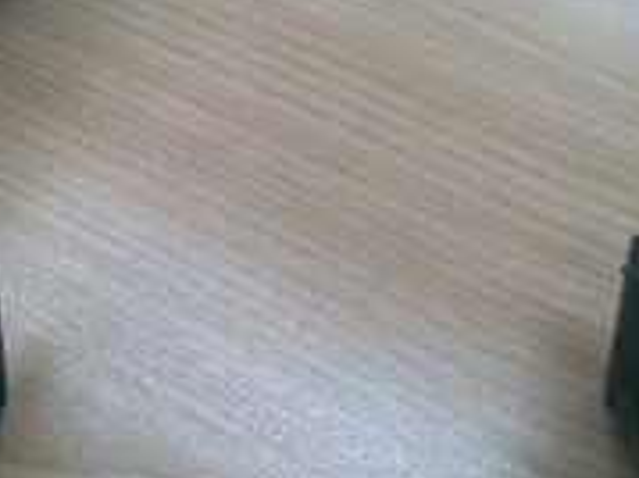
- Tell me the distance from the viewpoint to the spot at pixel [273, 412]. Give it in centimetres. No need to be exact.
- ~10 cm
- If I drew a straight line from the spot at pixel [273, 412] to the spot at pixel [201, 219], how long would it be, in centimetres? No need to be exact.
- ~3 cm
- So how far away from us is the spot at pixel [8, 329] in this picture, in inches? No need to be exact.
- ~4 in
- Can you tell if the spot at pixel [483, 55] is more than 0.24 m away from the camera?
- Nope
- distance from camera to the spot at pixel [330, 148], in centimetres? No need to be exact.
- ~12 cm
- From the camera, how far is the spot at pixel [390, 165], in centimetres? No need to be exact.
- ~12 cm
